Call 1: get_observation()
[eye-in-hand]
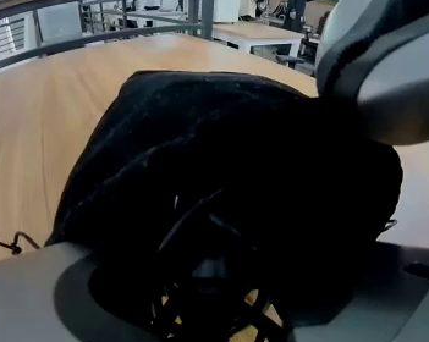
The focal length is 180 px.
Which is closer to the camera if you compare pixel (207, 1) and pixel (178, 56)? pixel (178, 56)
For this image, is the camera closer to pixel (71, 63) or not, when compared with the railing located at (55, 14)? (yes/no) Yes.
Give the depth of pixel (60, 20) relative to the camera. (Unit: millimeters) 3098
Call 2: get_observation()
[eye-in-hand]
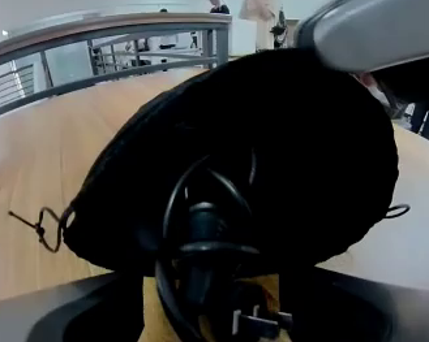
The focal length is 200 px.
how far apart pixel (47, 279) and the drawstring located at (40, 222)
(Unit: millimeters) 63
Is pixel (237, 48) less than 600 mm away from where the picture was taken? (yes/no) No.
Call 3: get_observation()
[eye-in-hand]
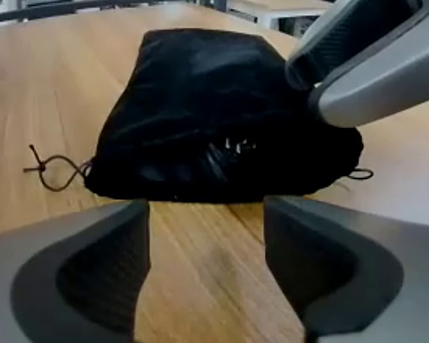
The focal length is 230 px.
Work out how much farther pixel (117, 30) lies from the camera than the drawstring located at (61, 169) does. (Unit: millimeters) 262
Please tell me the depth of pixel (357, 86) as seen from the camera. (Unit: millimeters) 95
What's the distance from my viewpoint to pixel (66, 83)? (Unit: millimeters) 287
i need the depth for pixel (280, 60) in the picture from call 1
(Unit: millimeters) 1021
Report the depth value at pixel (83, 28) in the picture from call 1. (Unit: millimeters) 3424
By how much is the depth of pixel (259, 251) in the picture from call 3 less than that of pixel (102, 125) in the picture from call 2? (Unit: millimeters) 137
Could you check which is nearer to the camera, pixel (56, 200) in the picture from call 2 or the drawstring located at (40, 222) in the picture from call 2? drawstring located at (40, 222) in the picture from call 2
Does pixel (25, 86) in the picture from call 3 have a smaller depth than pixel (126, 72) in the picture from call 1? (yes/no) Yes.
